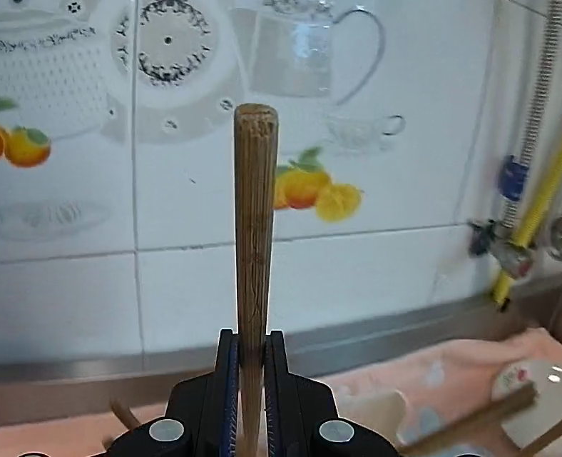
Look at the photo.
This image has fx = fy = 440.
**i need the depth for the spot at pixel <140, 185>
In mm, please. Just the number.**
313

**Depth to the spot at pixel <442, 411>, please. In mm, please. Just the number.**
495

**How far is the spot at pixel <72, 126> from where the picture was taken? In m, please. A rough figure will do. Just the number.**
0.27

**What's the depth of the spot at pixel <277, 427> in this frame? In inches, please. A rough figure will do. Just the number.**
3

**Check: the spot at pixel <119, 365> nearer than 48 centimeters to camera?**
yes

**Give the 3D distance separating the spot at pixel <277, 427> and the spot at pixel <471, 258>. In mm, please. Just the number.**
477

